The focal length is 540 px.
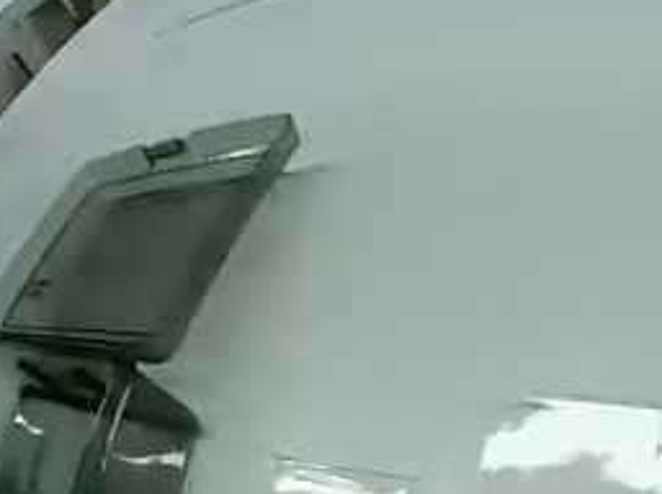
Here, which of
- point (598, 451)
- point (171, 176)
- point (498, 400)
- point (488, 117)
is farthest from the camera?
point (171, 176)

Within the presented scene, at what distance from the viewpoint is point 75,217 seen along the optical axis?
0.295 meters

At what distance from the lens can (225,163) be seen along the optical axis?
24.9cm

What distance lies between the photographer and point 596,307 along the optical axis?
14.9cm

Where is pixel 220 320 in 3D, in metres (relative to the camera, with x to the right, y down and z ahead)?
(-0.045, 0.027, 0.215)

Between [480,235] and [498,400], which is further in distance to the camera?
[480,235]

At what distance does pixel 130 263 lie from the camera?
0.235m

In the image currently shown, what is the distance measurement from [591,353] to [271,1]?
0.431 m

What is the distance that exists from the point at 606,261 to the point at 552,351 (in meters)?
0.037

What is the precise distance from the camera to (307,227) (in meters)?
0.226

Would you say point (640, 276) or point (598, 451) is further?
point (640, 276)

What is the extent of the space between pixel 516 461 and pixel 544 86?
0.173 meters

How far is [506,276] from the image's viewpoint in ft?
0.557

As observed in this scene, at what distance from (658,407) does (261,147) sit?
0.609 feet

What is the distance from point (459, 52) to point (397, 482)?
221mm

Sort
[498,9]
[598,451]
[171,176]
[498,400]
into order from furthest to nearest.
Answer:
[498,9] > [171,176] > [498,400] > [598,451]

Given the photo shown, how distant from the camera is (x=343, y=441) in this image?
158mm

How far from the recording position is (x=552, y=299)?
6.19 inches

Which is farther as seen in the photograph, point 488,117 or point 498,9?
point 498,9

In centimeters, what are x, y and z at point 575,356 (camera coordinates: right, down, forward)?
(7.0, 3.1, 14.2)

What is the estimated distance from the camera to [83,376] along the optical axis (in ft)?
0.650

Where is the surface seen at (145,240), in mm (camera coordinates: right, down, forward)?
(-88, -7, 245)

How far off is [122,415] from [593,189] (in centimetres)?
17.5
